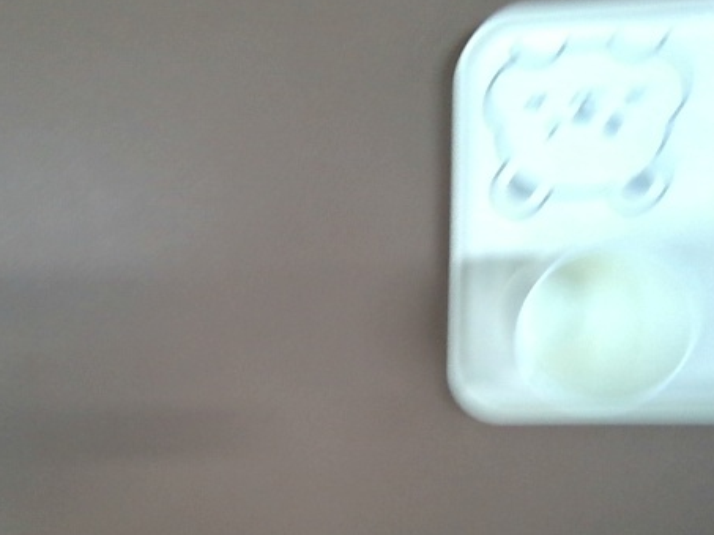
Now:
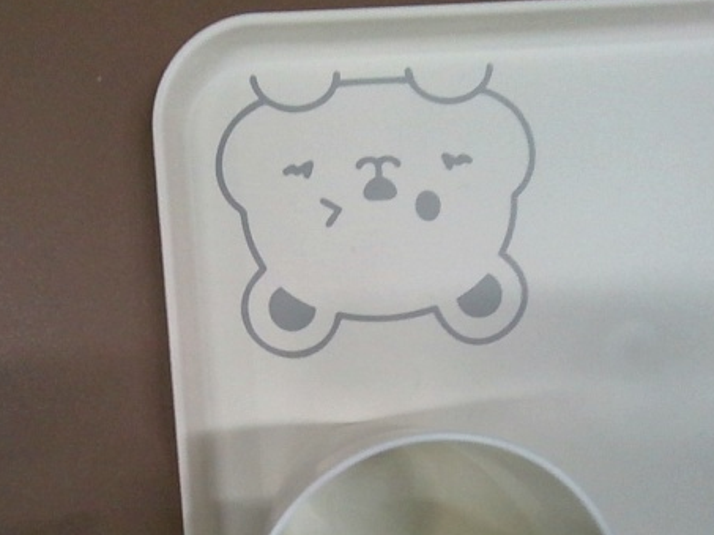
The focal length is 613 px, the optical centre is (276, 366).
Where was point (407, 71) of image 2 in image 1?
[610, 40]
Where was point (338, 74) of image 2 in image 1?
[565, 43]
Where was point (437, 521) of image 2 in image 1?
[597, 314]
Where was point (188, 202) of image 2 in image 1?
[467, 123]
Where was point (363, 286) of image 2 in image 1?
[566, 174]
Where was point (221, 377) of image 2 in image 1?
[477, 226]
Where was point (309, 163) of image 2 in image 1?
[542, 98]
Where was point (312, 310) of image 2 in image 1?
[535, 188]
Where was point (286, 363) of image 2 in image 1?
[516, 219]
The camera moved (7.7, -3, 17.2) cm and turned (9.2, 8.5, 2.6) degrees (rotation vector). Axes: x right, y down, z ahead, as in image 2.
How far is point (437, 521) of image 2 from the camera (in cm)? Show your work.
In image 1: (597, 314)
Lens distortion: small
With the camera's turn undone = (597, 314) rotated by (-9.2, -8.5, -2.6) degrees = (488, 401)
Shift in y = 401 − 521 = -120 px
Pixels from centre = 401 − 366 = 35 px
Depth = (focal length × move down − pixels from centre × move ahead) / shift = (613 × (-3) − 35 × 17.2) / (-120) = (-1839 − 602) / (-120) = -2441 / (-120) = 20.3 cm
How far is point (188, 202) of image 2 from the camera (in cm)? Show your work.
In image 1: (467, 123)
Lens distortion: small
With the camera's turn undone = (467, 123) rotated by (-9.2, -8.5, -2.6) degrees = (356, 231)
Shift in x = 356 − 188 = 168 px
Pixels from centre = 356 − 276 = 80 px
Depth = (focal length × move right − pixels from centre × move ahead) / shift = (613 × 7.7 − 80 × 17.2) / 168 = (4720.1 − 1376) / 168 = 3344.1 / 168 = 19.9 cm
